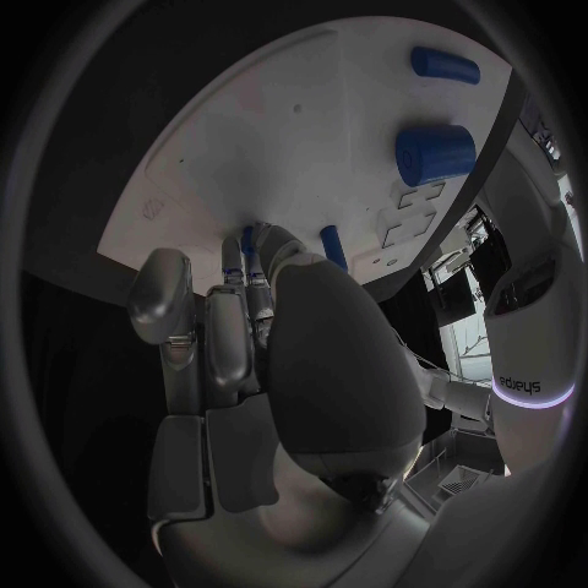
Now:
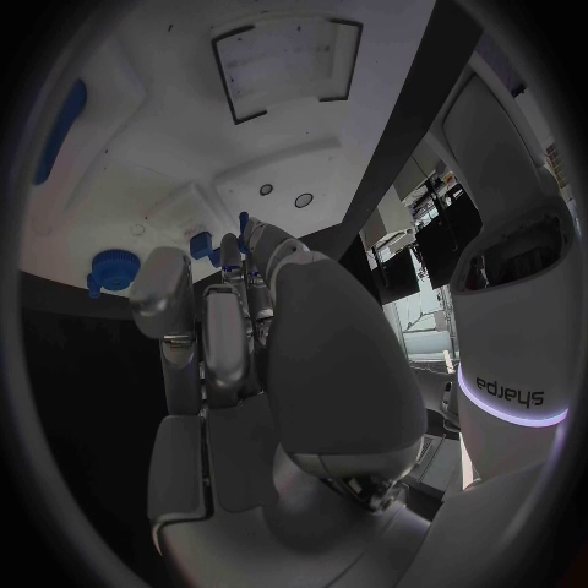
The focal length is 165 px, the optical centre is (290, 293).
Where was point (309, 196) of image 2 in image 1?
[394, 259]
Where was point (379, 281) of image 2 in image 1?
[436, 302]
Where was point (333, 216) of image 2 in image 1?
[404, 263]
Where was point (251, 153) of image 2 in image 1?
[375, 246]
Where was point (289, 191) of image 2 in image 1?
[386, 259]
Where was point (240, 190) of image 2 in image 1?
[364, 262]
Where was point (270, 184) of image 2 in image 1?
[379, 258]
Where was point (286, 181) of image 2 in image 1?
[386, 256]
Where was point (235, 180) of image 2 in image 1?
[365, 259]
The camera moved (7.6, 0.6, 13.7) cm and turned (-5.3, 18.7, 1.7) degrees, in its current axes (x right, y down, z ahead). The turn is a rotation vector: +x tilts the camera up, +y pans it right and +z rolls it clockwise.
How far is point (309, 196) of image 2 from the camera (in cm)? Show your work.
Match in image 1: (394, 259)
Lens distortion: too large to triangulate
Estimated depth ≈ 17.4 cm
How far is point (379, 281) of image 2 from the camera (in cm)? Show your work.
Match in image 1: (436, 302)
Lens distortion: too large to triangulate
Estimated depth ≈ 164.5 cm
